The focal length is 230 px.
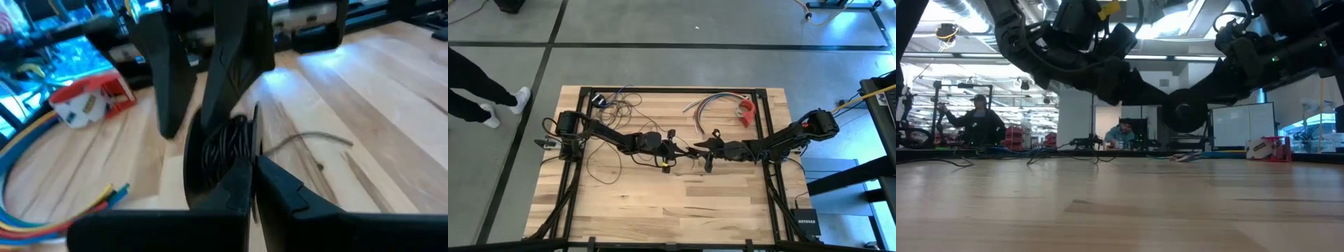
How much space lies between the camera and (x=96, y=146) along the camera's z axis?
13.51 inches

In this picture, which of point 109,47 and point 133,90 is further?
point 133,90

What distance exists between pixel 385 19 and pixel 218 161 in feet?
1.628

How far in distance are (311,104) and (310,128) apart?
48 mm

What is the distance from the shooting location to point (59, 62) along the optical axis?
2.857 meters

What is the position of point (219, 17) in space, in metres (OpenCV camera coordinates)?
(-0.004, -0.064, 0.130)

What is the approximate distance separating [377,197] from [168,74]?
190mm

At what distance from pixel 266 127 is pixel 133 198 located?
0.580ft

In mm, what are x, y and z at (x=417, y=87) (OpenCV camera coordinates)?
(238, -51, 278)

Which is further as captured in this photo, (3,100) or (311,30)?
(3,100)

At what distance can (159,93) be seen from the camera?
0.133 metres

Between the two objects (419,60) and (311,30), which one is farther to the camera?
(419,60)

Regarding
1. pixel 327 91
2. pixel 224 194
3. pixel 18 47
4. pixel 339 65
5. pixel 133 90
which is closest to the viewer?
pixel 224 194

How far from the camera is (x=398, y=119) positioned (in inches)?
9.63

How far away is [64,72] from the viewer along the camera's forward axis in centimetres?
292.7

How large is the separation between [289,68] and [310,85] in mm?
67

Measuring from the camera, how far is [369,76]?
31.7 cm

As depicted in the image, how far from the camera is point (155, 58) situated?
0.142 metres

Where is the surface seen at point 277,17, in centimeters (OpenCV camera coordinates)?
(3.4, -7.2, 14.8)

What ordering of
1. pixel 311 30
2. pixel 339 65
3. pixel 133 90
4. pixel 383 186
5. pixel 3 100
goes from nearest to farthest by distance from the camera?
pixel 311 30 → pixel 383 186 → pixel 339 65 → pixel 133 90 → pixel 3 100

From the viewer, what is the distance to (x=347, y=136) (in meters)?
0.244

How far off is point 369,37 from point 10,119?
311.4 centimetres

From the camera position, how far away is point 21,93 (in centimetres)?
265.1
